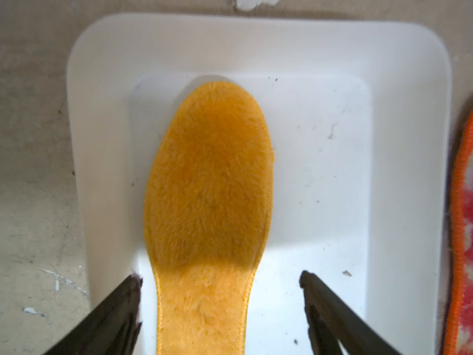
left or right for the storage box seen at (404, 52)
right
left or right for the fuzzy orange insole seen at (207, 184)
left
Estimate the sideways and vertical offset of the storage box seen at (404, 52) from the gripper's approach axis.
right 99 mm, up 95 mm
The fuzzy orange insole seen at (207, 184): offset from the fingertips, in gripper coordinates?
left 11 mm, up 29 mm, forward 42 mm
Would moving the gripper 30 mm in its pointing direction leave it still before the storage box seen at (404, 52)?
yep
